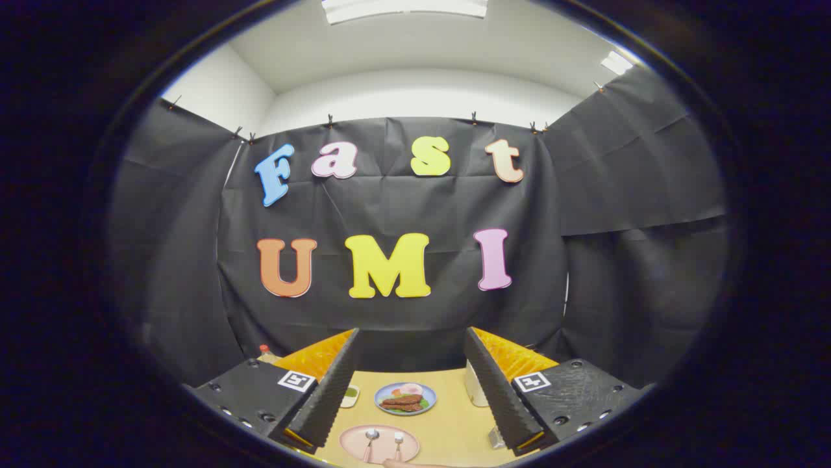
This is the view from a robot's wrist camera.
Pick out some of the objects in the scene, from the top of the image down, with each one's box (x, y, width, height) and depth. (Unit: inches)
1. black curtain: [218, 118, 347, 253]; 39.3 in
2. yellow letter: [411, 136, 40, 40]; 39.2 in
3. orange letter: [485, 139, 39, 44]; 40.6 in
4. blue letter: [254, 144, 40, 63]; 35.2 in
5. purple letter: [473, 229, 39, 62]; 34.8 in
6. yellow letter: [345, 233, 85, 65]; 34.3 in
7. orange letter: [257, 239, 60, 59]; 31.4 in

